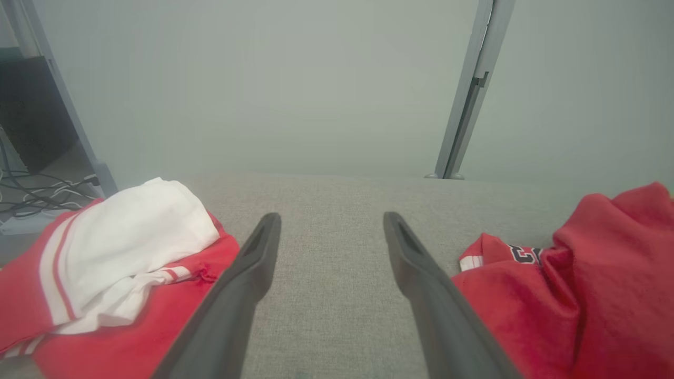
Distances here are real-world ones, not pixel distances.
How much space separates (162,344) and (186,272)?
0.056m

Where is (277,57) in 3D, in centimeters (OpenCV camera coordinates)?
(-13.2, -32.3, 57.1)

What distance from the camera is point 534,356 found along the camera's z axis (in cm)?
16.5

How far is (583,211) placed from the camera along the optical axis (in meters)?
0.209

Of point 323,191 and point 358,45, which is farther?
point 358,45

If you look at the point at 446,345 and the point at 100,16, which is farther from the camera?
the point at 100,16

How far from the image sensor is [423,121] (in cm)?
64.3

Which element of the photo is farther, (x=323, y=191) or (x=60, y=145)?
(x=60, y=145)

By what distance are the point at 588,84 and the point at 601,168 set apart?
262 millimetres

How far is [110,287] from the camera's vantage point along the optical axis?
18.6cm

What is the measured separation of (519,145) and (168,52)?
0.885 meters

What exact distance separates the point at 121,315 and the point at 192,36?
1.984 ft

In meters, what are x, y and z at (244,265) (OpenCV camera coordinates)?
(-0.027, 0.019, 0.077)

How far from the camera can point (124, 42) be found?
0.554 metres

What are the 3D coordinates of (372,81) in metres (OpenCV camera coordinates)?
(0.082, -0.278, 0.594)

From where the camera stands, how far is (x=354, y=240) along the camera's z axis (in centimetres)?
27.1

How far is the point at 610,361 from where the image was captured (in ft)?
0.448

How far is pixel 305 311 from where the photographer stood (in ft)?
0.660

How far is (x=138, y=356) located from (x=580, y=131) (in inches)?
36.83

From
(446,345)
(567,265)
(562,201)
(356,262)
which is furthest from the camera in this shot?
(562,201)

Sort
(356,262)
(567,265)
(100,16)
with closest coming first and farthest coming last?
(567,265), (356,262), (100,16)

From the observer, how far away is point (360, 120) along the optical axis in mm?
643

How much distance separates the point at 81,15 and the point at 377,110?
688mm
